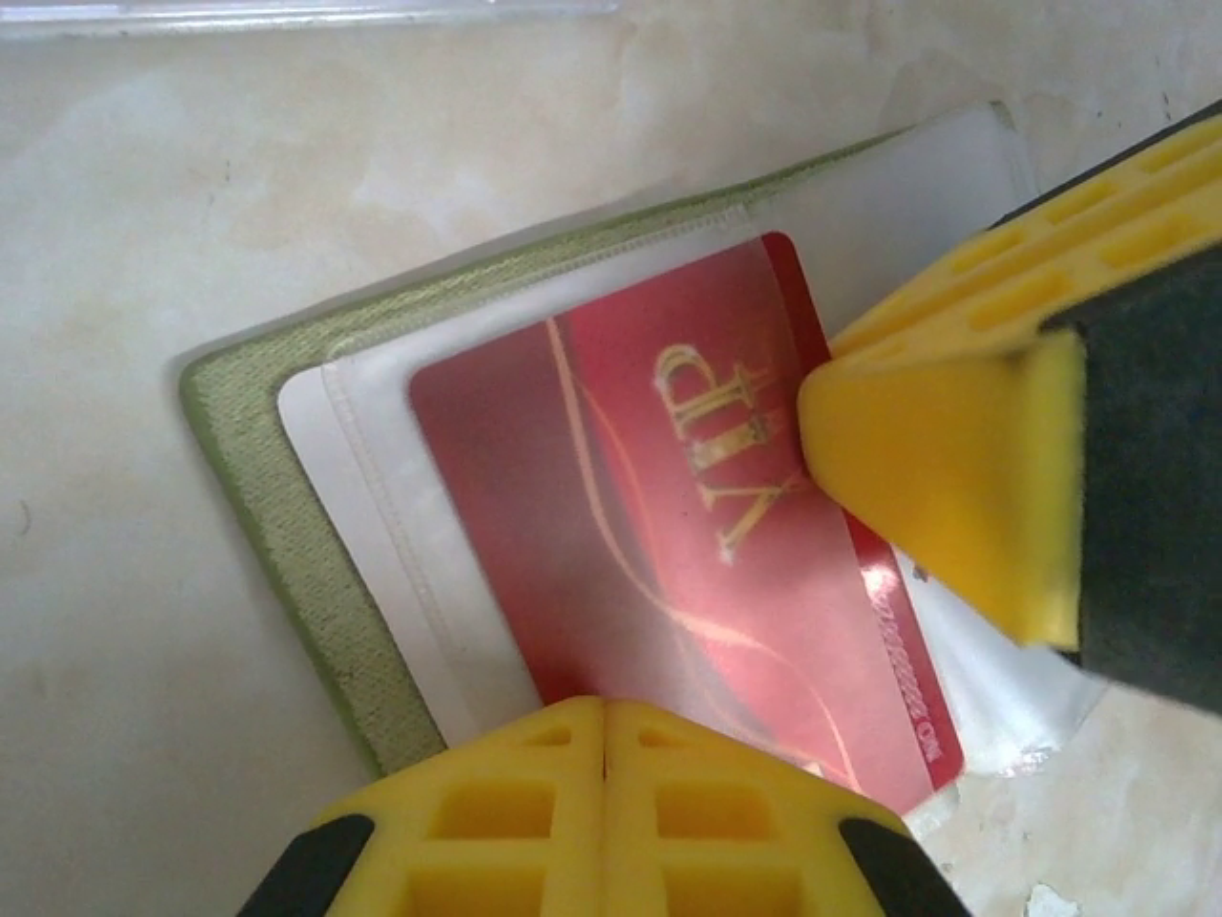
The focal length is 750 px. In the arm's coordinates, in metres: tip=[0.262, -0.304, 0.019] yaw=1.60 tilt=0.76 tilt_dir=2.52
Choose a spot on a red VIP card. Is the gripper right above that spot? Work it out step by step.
Red VIP card: at (631, 516)
Spot straight below the gripper: (583, 730)
Gap right in the image ≈ 0.002 m
Gap up in the image ≈ 0.028 m
Image right, in the arm's axes = (cos(yaw), sin(yaw)) = (cos(1.60), sin(1.60)) = (-0.029, 1.000)
Image up, in the arm's axes = (-sin(yaw), cos(yaw)) = (-1.000, -0.029)
Move = gap right × image right + gap up × image up = 0.002 × (-0.029, 1.000) + 0.028 × (-1.000, -0.029) = (-0.028, 0.001) m
New position = tip + move = (0.262, -0.304) + (-0.028, 0.001) = (0.234, -0.303) m
Distance to move = √((-0.028)² + 0.001²) = 0.028 m
Lined up (within 0.02 m)? 0.028 ≥ 0.02, so no
